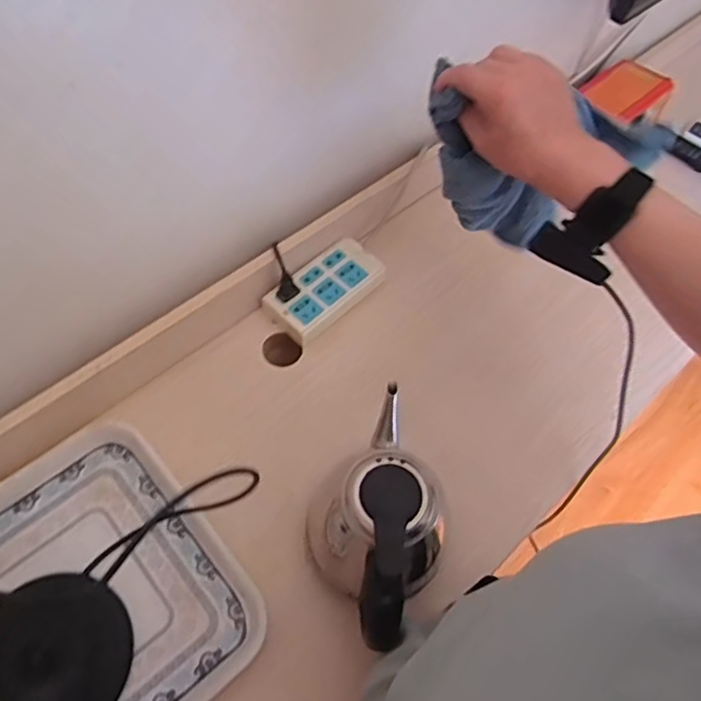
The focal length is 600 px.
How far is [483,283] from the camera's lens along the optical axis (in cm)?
82.8

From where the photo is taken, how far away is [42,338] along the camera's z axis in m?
0.865

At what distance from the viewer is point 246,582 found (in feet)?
1.957

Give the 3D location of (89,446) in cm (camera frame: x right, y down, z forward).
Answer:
(-28.9, 10.6, 66.0)

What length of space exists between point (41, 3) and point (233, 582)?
697 mm

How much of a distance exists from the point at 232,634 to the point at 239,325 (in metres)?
0.347

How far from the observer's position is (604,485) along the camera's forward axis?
4.765 ft

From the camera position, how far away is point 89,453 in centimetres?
65.7

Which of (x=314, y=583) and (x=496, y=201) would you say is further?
(x=314, y=583)

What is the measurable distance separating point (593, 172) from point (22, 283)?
0.758 m

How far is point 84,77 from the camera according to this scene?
0.765 meters

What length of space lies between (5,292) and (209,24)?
45.5cm

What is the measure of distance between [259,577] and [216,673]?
98 millimetres

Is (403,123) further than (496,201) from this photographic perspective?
Yes

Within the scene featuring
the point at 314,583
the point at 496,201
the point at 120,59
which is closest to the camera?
the point at 496,201

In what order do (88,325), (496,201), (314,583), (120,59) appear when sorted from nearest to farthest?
1. (496,201)
2. (314,583)
3. (120,59)
4. (88,325)

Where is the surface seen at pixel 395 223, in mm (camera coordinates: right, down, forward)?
(62, -174, 816)

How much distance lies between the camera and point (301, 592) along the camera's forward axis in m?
0.638

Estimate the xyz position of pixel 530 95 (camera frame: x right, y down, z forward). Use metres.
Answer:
(0.140, -0.199, 0.464)

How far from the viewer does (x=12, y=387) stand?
0.846 metres

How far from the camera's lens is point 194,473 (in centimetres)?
65.0

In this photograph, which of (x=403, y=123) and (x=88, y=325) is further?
(x=88, y=325)

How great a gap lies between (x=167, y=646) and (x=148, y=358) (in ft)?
1.009
